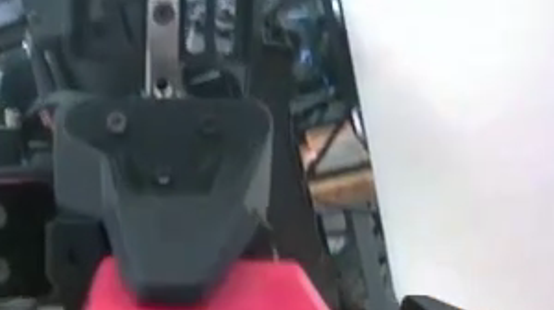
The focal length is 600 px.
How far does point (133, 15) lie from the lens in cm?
18.3

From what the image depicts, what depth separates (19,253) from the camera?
0.18m

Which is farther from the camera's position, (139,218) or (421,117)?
(421,117)

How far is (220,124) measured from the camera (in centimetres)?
15.7

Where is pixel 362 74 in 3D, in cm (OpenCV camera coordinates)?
(5.6, -5.4, 43.7)

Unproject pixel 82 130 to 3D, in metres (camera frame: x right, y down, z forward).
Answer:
(-0.050, -0.007, 0.149)

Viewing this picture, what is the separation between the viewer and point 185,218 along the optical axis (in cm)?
11.6

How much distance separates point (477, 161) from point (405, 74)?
0.07m

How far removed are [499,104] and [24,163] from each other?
12.59 inches

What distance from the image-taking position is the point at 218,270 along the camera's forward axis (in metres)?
0.11

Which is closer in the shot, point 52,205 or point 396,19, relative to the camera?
point 52,205

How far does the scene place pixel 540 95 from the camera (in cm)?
41.4

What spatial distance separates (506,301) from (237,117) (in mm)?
334

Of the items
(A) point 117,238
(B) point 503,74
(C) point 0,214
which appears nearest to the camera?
(A) point 117,238

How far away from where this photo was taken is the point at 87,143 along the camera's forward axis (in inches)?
5.78

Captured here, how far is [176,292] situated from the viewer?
0.10 metres

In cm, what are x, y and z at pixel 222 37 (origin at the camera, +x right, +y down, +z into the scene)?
(-1.7, -3.5, 18.7)

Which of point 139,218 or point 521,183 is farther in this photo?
point 521,183

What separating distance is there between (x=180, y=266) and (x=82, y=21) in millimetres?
105

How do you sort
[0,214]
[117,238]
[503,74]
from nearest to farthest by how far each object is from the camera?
[117,238] < [0,214] < [503,74]

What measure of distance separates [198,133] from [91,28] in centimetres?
5.6

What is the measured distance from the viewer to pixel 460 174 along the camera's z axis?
42.7cm
